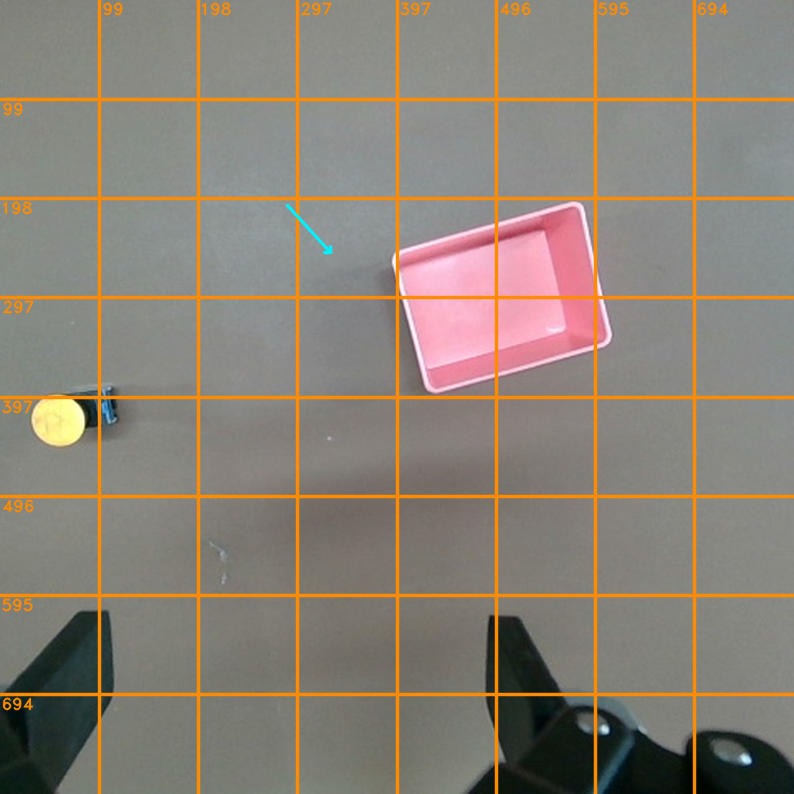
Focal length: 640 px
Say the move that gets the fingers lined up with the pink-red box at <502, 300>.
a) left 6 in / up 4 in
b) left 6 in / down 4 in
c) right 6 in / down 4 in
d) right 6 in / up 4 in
d
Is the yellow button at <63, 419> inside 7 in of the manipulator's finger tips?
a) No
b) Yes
a
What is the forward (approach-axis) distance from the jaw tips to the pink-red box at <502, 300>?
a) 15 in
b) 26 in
a
